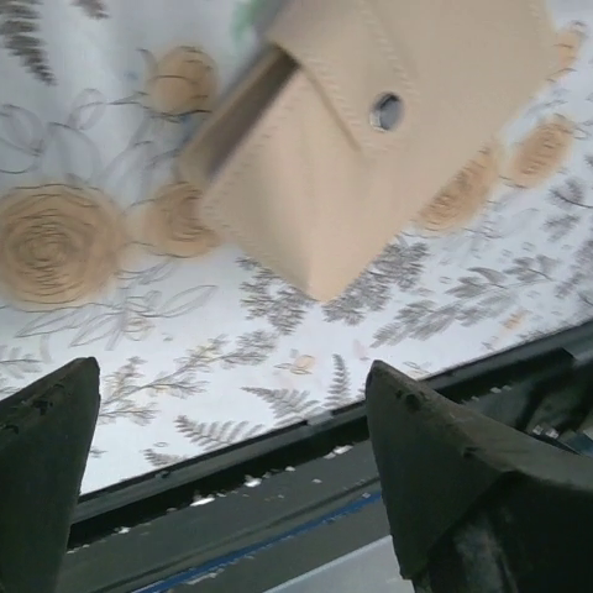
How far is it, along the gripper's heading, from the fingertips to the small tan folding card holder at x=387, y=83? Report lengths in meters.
0.051

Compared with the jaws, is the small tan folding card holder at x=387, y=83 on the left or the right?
right

